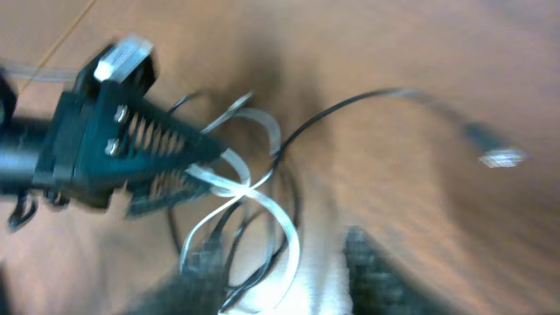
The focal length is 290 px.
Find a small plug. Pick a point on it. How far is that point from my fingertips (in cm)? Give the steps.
Where the fingertips would meet: at (276, 260), depth ≈ 9.5 cm
Small plug: at (502, 156), depth ≈ 21.9 cm
Forward = object depth − fingertip depth = 21.9 − 9.5 = 12.4 cm
Right of the fingertips ≈ 17.6 cm
Down from the fingertips ≈ -3.5 cm
Distance = √(forward² + right² + down²) = √(12.4² + 17.6² + (-3.5)²) = 21.8 cm
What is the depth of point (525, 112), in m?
0.223
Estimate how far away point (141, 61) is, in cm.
22.6
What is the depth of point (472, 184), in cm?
22.1
